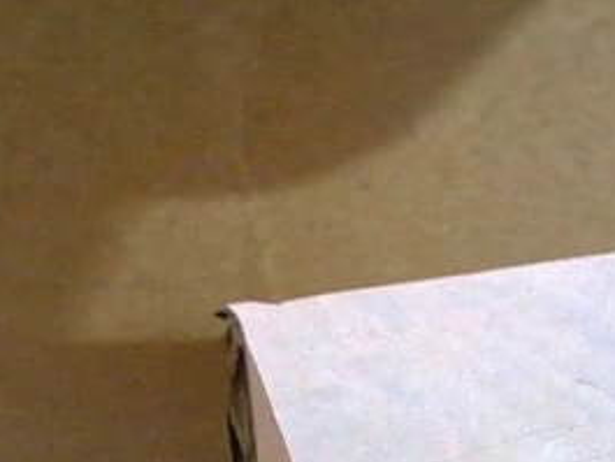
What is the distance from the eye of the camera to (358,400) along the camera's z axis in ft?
0.961

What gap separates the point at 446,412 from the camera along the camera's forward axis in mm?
286

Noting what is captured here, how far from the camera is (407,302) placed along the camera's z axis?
32.0cm

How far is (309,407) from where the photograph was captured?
0.294 metres

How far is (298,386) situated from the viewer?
0.984 feet

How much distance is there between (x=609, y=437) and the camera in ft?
0.896

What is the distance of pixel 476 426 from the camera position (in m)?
0.282

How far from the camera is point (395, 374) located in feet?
0.982
